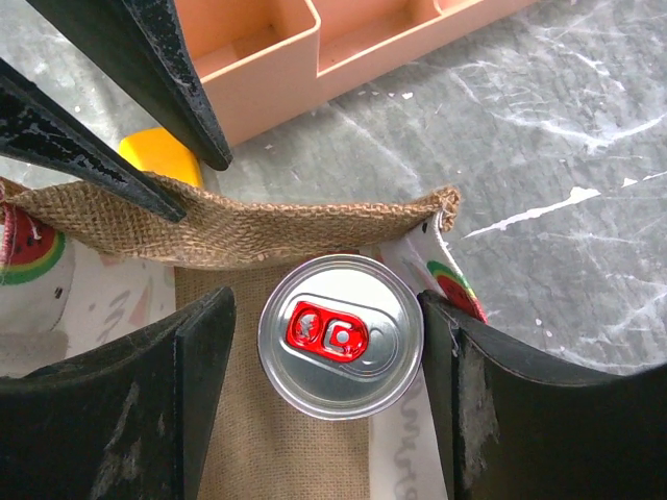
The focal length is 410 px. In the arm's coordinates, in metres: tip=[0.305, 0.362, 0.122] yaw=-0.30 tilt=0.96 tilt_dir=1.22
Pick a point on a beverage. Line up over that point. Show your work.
Beverage: pixel (341, 335)
Going straight down, the gripper lands at: (332, 293)
Offset right in the image ≈ 0.002 m
Offset up in the image ≈ -0.012 m
Image right, in the arm's axes = (cos(yaw), sin(yaw)) = (cos(-0.30), sin(-0.30)) = (0.955, -0.296)
Image up, in the arm's axes = (-sin(yaw), cos(yaw)) = (0.296, 0.955)
Move = offset right × image right + offset up × image up = 0.002 × (0.955, -0.296) + (-0.012) × (0.296, 0.955) = (-0.002, -0.012) m
New position = tip + move = (0.305, 0.362) + (-0.002, -0.012) = (0.303, 0.350) m
Length of the move = √((-0.002)² + (-0.012)²) = 0.012 m
Already lined up (within 0.02 m)? 0.012 < 0.02, so yes
